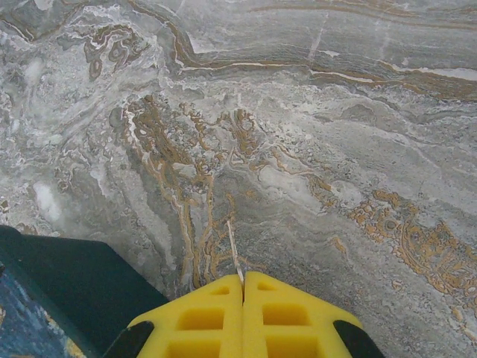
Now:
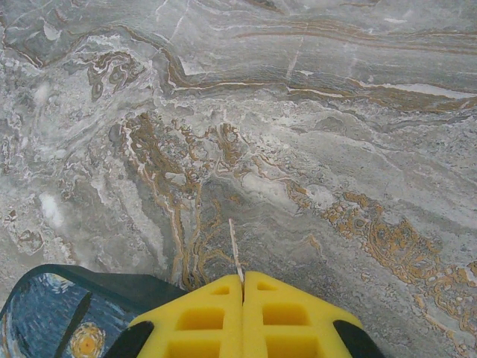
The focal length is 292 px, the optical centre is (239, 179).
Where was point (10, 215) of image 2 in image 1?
[2, 206]
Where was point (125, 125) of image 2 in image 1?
[127, 109]
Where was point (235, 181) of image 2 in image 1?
[252, 174]
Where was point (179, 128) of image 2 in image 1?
[188, 113]
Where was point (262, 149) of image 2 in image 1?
[282, 139]
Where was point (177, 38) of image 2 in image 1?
[185, 11]
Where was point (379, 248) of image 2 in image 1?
[413, 254]
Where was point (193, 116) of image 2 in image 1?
[203, 100]
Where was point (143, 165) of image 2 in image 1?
[148, 154]
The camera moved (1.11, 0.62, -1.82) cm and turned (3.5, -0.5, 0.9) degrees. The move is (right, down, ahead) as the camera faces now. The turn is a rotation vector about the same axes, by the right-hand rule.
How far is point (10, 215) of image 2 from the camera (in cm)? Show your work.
In image 1: (2, 206)
Lens distortion: small
Corrected for the turn = (2, 206) rotated by (-3.5, 0.5, -0.9) degrees = (5, 228)
Disparity in y = 228 - 215 = 13 px
Pixels from centre = 228 - 179 = 49 px
Depth = (focal length * move down - pixels from centre * move ahead) / disparity = (292 * 0.62 - 49 * (-1.82)) / 13 = (181.04 - (-89.18)) / 13 = 270.22 / 13 = 20.8 cm
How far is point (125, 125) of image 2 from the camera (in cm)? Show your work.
In image 1: (127, 109)
Lens distortion: small
Corrected for the turn = (127, 109) rotated by (-3.5, 0.5, -0.9) degrees = (130, 130)
Disparity in x = 130 - 125 = 5 px, too small to triangulate
Depth: about 21.9 cm
